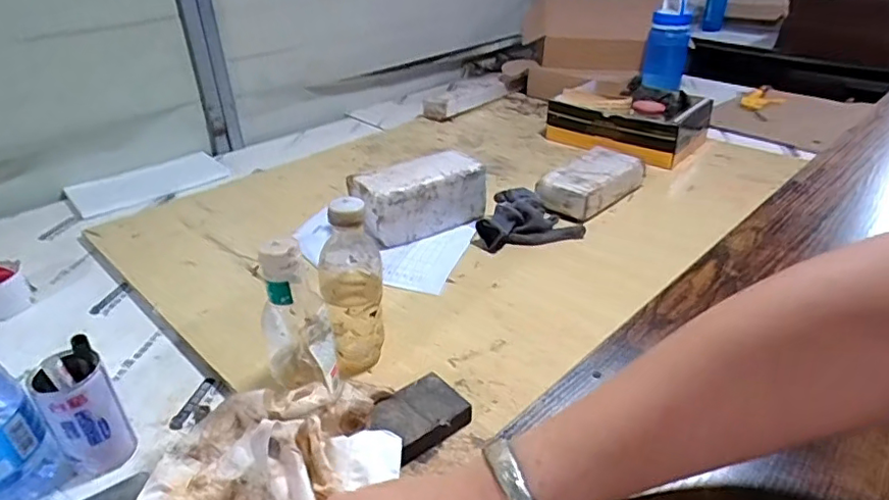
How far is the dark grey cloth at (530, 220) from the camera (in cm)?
96.7
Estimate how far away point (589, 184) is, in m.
1.047
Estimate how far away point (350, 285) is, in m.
0.645
